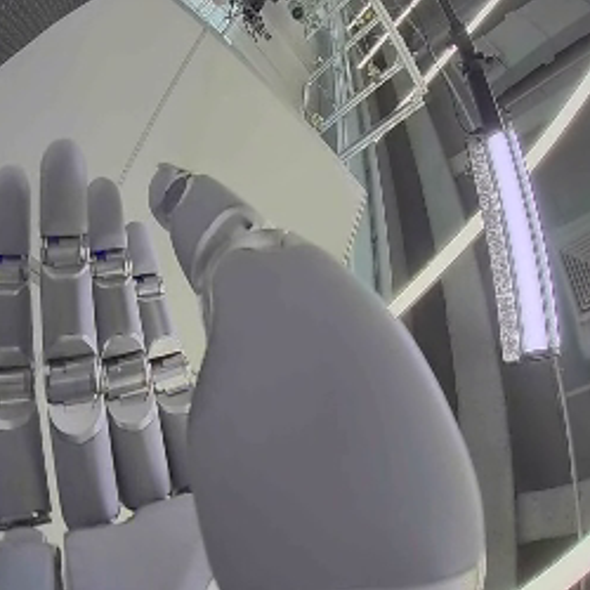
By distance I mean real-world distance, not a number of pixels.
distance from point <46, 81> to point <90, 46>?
0.6 ft

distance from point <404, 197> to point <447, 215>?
1.6 ft

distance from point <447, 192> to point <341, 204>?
5.0 ft

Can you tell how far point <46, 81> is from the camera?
2.6 ft

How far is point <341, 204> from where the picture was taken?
5.3 ft

